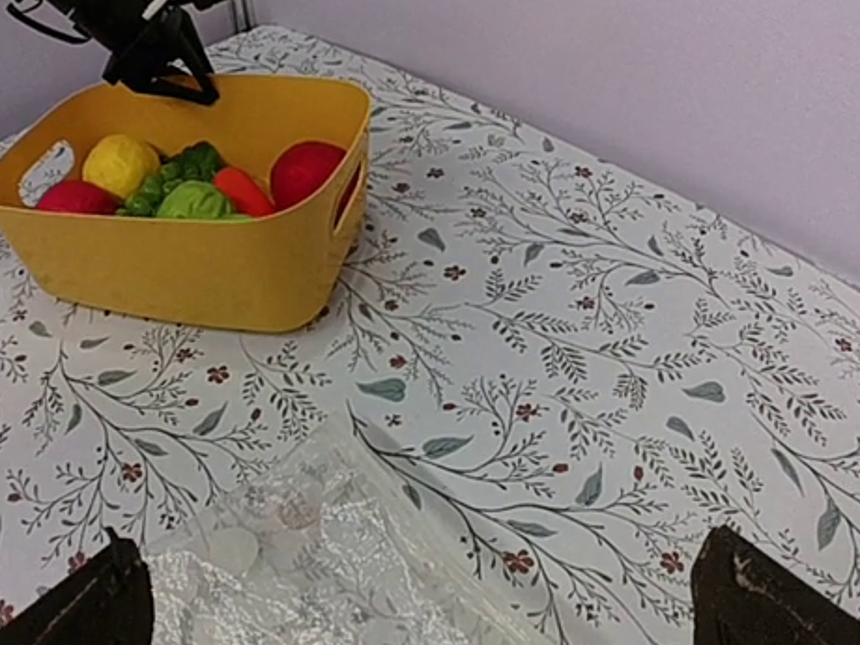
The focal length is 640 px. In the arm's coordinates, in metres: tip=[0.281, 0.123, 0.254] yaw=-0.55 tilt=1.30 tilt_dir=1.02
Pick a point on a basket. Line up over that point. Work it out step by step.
Basket: at (262, 273)
Spot straight below the gripper: below the image
Offset right in the image ≈ -0.100 m
Offset up in the image ≈ 0.262 m
Image right, in the arm's axes = (cos(yaw), sin(yaw)) = (cos(-0.55), sin(-0.55)) = (0.853, -0.523)
Image up, in the arm's axes = (-sin(yaw), cos(yaw)) = (0.523, 0.853)
Move = offset right · image right + offset up · image up = -0.100 · (0.853, -0.523) + 0.262 · (0.523, 0.853) = (0.052, 0.276) m
Target = tip + move = (0.281, 0.123) + (0.052, 0.276) = (0.333, 0.399) m
Length of the move = √(0.052² + 0.276²) = 0.281 m
Lined up before the move (within 0.02 m)? 0.281 ≥ 0.02, so no
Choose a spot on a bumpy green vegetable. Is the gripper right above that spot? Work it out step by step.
Bumpy green vegetable: at (195, 199)
Spot straight below the gripper: below the image
Offset right in the image ≈ -0.170 m
Offset up in the image ≈ 0.351 m
Image right, in the arm's axes = (cos(yaw), sin(yaw)) = (cos(-0.55), sin(-0.55)) = (0.853, -0.523)
Image up, in the arm's axes = (-sin(yaw), cos(yaw)) = (0.523, 0.853)
Move = offset right · image right + offset up · image up = -0.170 · (0.853, -0.523) + 0.351 · (0.523, 0.853) = (0.039, 0.388) m
Target = tip + move = (0.281, 0.123) + (0.039, 0.388) = (0.320, 0.511) m
Length of the move = √(0.039² + 0.388²) = 0.390 m
Lined up (within 0.02 m)? 0.390 ≥ 0.02, so no
